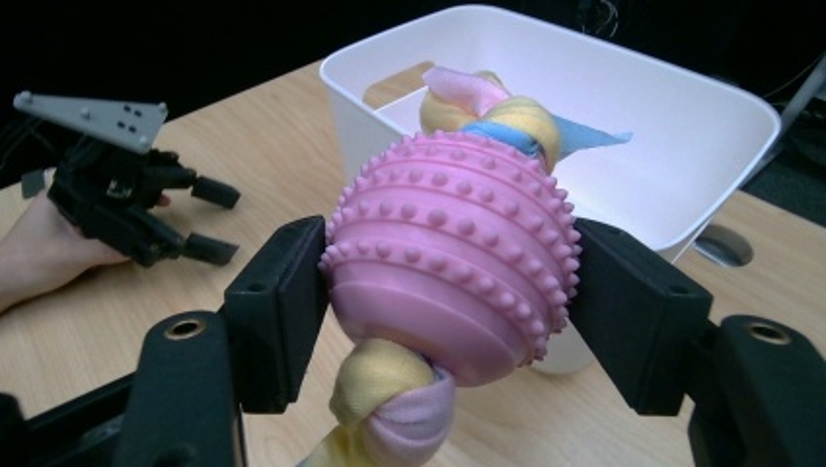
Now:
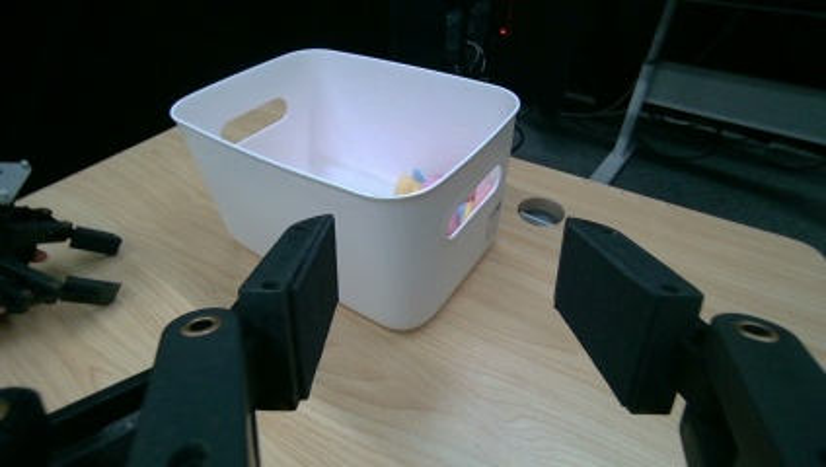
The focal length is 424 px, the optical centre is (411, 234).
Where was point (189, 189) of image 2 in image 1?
[308, 146]
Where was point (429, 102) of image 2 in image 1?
[621, 92]
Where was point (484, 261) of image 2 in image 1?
hidden
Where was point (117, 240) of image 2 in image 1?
[236, 194]
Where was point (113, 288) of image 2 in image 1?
[231, 251]
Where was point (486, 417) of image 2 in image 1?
out of view
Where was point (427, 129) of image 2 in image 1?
[606, 125]
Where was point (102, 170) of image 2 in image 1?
[222, 109]
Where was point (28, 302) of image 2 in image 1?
[155, 257]
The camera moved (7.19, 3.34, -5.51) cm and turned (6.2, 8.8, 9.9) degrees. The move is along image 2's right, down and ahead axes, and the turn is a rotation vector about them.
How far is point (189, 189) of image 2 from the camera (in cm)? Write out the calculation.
Match in image 1: (308, 146)
Lens distortion: small
Without the rotation = (308, 146) rotated by (-6.2, -8.8, -9.9) degrees = (228, 215)
Disparity in x = 228 − 189 = 39 px
Pixels from centre = 228 − 411 = -183 px
Depth = (focal length × move right − pixels from centre × move ahead) ÷ disparity = (424 × 7.19 − (-183) × (-5.51)) ÷ 39 = (3048.56 − 1008.33) ÷ 39 = 2040.23 ÷ 39 = 52.3 cm
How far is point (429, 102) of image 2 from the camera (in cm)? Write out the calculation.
Match in image 1: (621, 92)
Lens distortion: small
Without the rotation = (621, 92) rotated by (-6.2, -8.8, -9.9) degrees = (519, 122)
Disparity in x = 519 − 429 = 90 px
Pixels from centre = 519 − 411 = 108 px
Depth = (focal length × move right − pixels from centre × move ahead) ÷ disparity = (424 × 7.19 − 108 × (-5.51)) ÷ 90 = (3048.56 − (-595.08)) ÷ 90 = 3643.64 ÷ 90 = 40.5 cm
